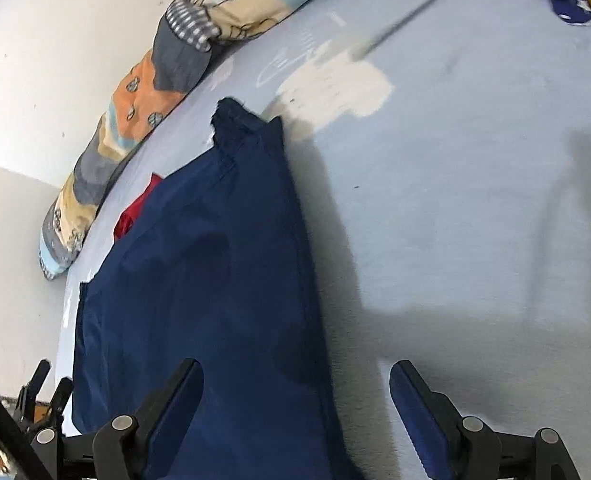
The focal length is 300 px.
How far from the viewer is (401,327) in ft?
0.339

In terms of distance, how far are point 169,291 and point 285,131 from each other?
151mm

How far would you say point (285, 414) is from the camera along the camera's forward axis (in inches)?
4.42

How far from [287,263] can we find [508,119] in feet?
0.423

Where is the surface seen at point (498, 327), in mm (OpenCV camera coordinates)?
(69, 27, 79)

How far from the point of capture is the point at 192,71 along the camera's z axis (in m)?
0.436

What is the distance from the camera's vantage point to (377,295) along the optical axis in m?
0.115

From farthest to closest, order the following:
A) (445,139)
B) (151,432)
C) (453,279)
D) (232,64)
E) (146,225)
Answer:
(232,64)
(146,225)
(445,139)
(453,279)
(151,432)

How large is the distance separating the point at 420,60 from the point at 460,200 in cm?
10.7

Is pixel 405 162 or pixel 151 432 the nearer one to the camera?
pixel 151 432

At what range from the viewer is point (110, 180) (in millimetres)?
664

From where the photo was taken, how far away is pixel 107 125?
55.0 cm

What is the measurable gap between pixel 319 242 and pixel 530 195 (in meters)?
0.101

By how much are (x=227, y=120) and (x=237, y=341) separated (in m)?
0.171

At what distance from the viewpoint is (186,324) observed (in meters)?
0.184

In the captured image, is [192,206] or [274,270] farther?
[192,206]

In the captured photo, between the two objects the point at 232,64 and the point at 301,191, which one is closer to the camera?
the point at 301,191

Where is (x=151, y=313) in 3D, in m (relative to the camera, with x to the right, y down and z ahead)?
(-0.126, 0.061, 0.228)

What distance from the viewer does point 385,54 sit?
0.561ft

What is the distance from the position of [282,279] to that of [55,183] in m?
1.685

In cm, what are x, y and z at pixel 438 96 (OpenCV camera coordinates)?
(7.5, -7.9, 13.1)

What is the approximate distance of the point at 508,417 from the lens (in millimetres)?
64

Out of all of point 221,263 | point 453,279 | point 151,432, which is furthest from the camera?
point 221,263
